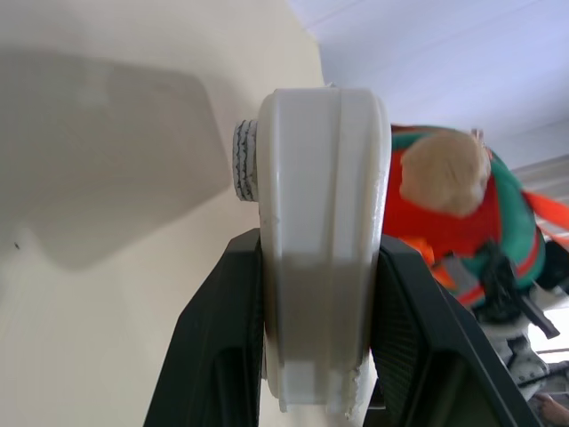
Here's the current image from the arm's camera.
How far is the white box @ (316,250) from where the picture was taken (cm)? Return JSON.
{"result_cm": 7.5}
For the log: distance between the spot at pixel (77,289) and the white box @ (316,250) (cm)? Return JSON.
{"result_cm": 9.4}
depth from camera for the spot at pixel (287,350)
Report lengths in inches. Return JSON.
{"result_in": 3.3}
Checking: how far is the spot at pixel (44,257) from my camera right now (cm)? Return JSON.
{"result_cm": 11.6}
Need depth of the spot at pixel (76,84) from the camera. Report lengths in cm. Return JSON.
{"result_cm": 13.8}
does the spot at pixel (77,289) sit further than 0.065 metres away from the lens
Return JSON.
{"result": true}
